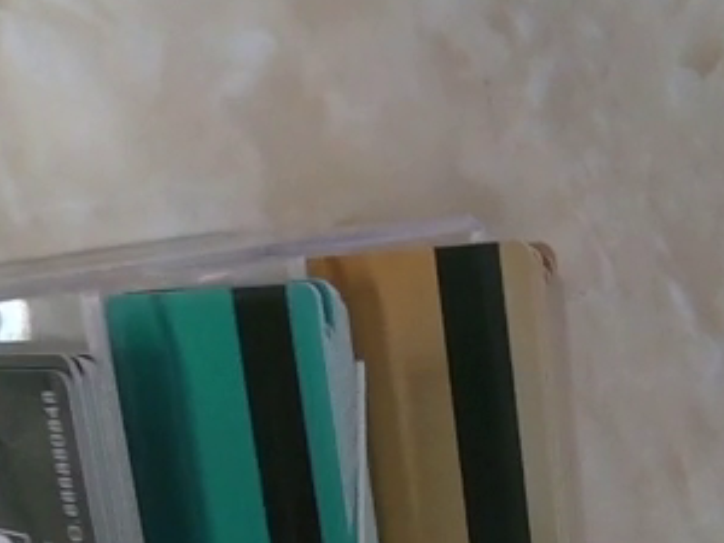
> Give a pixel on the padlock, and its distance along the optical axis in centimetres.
not in the image
> Estimate the camera's range to the surface at x=244, y=109. (in centimetres)
21.4 cm
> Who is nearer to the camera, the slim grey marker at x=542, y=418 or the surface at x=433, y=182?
not visible
> Give a pixel on the teal card, and its distance along the optical axis in centimetres.
x=203, y=474, 14.9 cm
